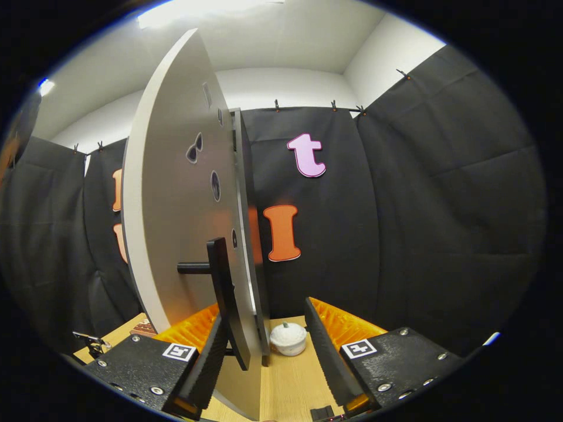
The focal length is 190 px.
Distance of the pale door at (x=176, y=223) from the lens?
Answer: It's 11.3 cm away.
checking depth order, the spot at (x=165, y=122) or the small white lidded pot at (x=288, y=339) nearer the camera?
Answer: Going with the spot at (x=165, y=122).
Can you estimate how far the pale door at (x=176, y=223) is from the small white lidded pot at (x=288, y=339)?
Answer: My estimate is 39.5 cm.
